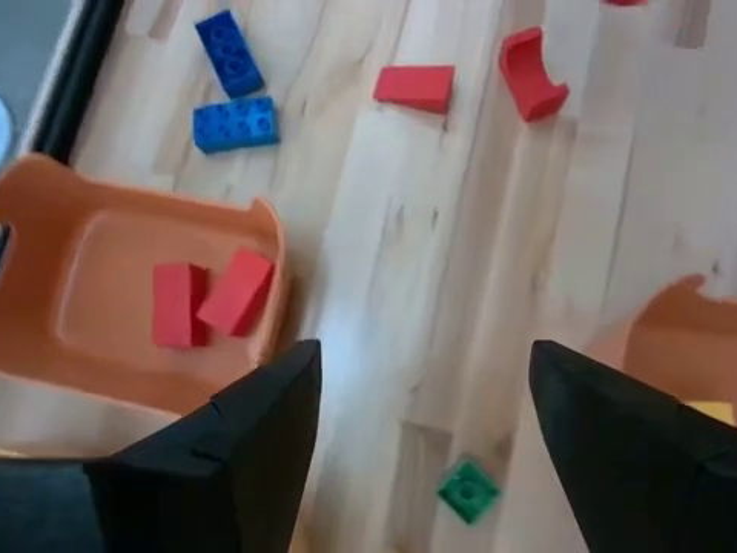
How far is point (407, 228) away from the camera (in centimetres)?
38.6

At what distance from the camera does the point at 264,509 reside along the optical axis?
7.3cm

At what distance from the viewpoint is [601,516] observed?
0.254 feet

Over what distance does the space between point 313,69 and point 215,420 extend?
1.300 feet

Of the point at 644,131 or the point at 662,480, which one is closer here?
the point at 662,480

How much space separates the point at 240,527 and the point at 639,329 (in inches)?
14.10

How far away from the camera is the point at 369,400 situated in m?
0.366

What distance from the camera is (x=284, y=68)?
1.371ft

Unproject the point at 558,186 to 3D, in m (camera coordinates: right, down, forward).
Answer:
(0.147, -0.070, 0.382)

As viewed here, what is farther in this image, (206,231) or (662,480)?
(206,231)

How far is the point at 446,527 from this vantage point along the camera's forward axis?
34.6 cm

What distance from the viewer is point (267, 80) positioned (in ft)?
1.369

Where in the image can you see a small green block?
[467, 490]

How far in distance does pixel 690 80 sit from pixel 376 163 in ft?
0.852

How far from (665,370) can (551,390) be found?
31.5 cm

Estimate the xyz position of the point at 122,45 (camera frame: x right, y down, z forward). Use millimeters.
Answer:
(-213, -200, 433)

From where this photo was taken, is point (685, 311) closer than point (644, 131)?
Yes

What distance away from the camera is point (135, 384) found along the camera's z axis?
344 mm
